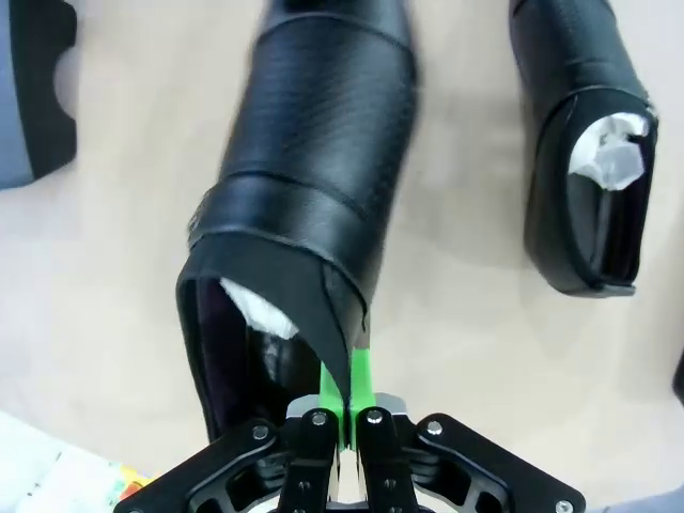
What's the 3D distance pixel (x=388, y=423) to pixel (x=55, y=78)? 40.9 centimetres
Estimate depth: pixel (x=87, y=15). 26.2 centimetres
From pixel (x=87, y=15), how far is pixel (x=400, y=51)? 34.3 centimetres
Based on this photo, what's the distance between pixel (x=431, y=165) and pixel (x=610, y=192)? 12.8 centimetres
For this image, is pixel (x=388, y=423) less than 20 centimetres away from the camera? yes
